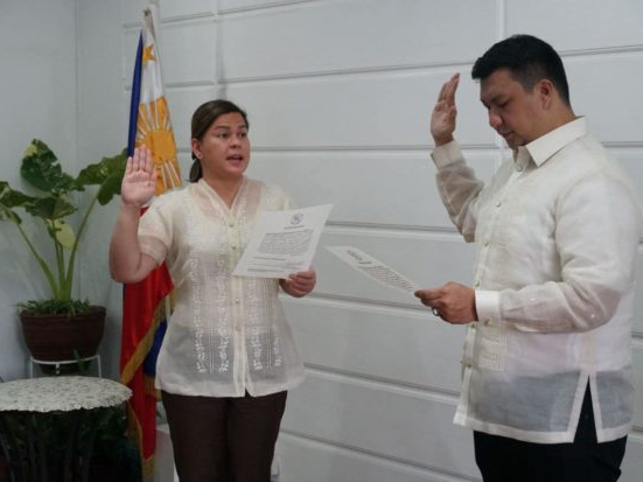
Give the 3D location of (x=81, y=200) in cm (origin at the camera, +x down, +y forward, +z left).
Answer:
(-21, 422, 125)

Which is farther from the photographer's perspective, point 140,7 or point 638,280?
point 140,7

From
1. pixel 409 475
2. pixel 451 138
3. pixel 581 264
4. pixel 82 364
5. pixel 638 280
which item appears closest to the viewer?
pixel 581 264

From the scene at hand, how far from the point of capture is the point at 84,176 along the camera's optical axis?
3862 millimetres

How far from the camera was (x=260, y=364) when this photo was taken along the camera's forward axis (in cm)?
228

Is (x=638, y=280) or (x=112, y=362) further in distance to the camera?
(x=112, y=362)

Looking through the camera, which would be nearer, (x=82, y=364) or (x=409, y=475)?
(x=409, y=475)

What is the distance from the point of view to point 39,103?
4.08 m

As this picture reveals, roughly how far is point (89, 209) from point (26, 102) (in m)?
0.62

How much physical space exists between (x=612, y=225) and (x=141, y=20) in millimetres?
2932

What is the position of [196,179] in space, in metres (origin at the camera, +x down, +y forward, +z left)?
(-0.19, 2.45, 0.38)

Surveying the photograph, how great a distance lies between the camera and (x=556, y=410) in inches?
64.2

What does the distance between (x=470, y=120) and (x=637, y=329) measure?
2.90ft

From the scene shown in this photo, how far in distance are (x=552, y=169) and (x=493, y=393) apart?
0.48m

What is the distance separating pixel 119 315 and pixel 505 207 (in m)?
2.84

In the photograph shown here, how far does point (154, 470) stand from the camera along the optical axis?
3.32 metres

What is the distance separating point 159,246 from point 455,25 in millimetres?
1328

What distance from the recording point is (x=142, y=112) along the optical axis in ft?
11.0

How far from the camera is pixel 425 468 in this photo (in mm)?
3018

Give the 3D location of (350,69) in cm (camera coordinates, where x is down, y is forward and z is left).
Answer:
(-66, 313, -11)

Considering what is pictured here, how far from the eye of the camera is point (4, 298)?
3964 mm

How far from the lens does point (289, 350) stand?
234cm

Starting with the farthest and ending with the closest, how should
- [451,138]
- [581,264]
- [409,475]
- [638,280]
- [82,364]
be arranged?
1. [82,364]
2. [409,475]
3. [638,280]
4. [451,138]
5. [581,264]
